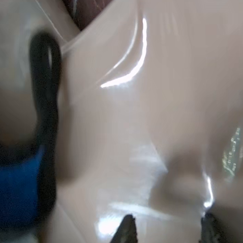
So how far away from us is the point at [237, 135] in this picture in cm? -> 7.2
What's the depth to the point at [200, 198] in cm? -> 9.0
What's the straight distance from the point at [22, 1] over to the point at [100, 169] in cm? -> 10.3
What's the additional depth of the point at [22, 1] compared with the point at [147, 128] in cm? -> 4.0
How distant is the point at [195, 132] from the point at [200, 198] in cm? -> 2.5
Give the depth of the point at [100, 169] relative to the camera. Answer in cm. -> 13.3
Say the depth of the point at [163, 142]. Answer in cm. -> 9.9
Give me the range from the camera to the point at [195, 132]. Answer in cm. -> 8.6
